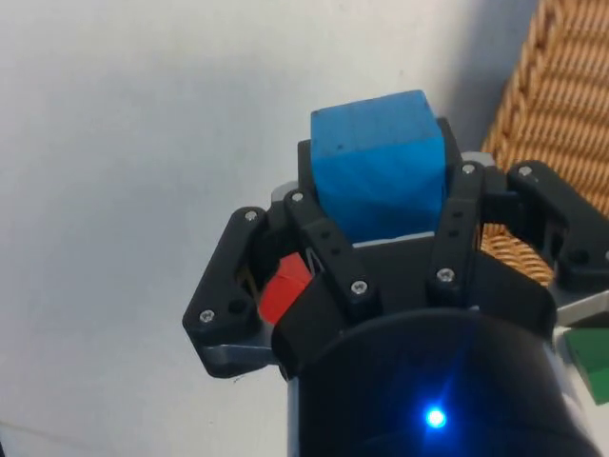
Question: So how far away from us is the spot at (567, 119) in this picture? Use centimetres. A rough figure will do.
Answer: about 38 cm

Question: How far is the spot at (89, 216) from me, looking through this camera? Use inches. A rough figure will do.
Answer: about 17 in

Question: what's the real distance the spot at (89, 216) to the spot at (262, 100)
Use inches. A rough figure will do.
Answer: about 6 in

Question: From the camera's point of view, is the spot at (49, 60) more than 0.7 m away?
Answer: no

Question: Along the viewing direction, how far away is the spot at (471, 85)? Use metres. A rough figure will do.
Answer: about 0.38 m

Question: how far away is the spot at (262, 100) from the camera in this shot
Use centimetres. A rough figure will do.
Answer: about 38 cm

